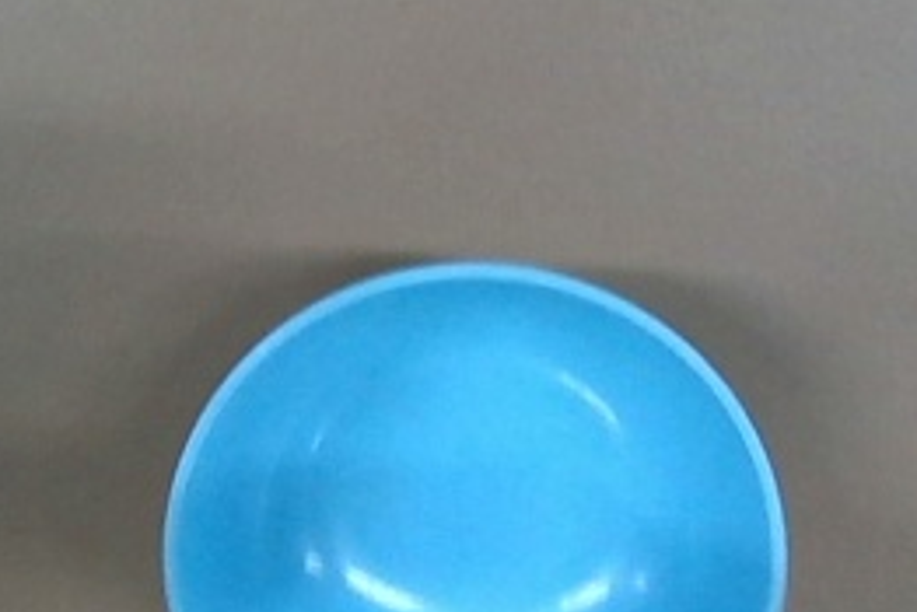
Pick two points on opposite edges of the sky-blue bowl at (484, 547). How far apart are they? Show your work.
Physical size ≈ 13.3 cm
Edges: (166, 556), (785, 556)
Size in the image = 785 − 166 = 619 px
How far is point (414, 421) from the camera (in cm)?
33.0
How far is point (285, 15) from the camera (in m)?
0.323
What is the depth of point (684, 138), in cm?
32.9
